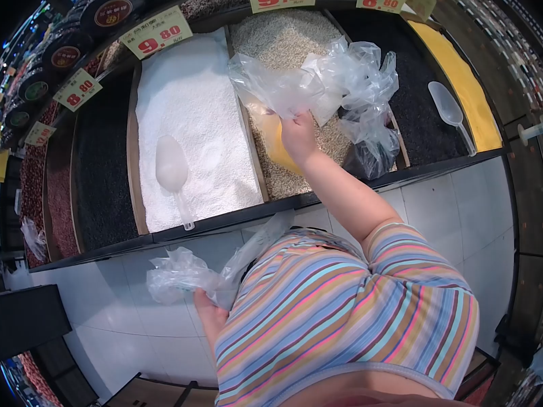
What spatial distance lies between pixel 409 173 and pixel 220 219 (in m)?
0.550

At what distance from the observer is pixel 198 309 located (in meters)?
0.365

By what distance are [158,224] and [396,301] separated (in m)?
0.628

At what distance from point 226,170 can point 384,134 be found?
1.368ft

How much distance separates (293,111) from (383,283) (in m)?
0.281

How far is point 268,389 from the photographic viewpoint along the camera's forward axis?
16.0 cm

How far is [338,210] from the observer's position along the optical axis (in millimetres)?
360

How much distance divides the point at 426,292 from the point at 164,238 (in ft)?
2.043

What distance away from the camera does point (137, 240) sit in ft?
1.878

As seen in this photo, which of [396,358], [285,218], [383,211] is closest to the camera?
[396,358]

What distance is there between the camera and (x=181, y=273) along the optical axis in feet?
0.908

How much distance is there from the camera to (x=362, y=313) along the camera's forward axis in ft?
0.569

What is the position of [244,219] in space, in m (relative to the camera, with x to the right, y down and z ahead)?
(-0.072, 0.041, 0.545)

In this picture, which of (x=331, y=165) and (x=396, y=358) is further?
(x=331, y=165)

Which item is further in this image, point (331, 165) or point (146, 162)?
point (146, 162)

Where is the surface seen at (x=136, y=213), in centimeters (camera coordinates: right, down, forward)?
(-40.8, 2.6, 53.7)

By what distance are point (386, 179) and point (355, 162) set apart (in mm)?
118

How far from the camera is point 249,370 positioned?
0.196 metres

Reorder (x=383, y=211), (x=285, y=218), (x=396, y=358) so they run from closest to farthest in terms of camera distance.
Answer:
(x=396, y=358) < (x=383, y=211) < (x=285, y=218)

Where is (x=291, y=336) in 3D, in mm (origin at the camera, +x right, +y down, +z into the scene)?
(22, 151, 201)

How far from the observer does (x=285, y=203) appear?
546 mm

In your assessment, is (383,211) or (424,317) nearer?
(424,317)

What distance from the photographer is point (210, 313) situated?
0.363 metres
